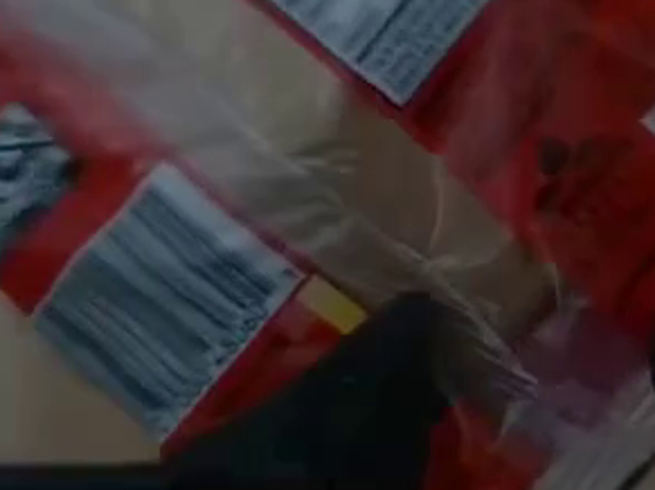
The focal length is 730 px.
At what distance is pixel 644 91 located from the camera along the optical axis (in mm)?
91

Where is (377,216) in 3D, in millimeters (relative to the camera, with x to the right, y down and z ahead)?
(7, -4, 105)

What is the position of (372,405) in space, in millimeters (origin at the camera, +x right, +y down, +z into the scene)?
(5, 15, 71)

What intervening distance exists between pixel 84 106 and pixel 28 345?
0.123ft

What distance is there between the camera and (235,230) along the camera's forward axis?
0.367 ft

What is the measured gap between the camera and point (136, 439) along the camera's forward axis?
0.388 ft

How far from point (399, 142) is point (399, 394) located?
0.039 m

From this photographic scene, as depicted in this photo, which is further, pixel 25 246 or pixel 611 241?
pixel 25 246

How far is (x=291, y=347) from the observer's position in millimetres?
109

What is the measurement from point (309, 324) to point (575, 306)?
0.038 metres

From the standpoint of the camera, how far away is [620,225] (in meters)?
0.093

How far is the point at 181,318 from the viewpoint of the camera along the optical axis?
0.115m

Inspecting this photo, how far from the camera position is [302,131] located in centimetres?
10.8

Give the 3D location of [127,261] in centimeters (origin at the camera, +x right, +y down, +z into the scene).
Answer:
(-2.9, 0.2, 11.8)

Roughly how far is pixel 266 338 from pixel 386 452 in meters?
0.039

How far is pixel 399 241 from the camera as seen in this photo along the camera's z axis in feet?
0.341

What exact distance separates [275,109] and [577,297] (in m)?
0.051

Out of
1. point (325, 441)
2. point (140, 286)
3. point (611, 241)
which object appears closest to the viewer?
point (325, 441)

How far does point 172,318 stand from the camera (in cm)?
11.5

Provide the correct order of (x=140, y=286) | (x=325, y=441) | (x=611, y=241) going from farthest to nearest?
1. (x=140, y=286)
2. (x=611, y=241)
3. (x=325, y=441)

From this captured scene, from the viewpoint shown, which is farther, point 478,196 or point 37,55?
point 37,55

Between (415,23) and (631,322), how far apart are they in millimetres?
52
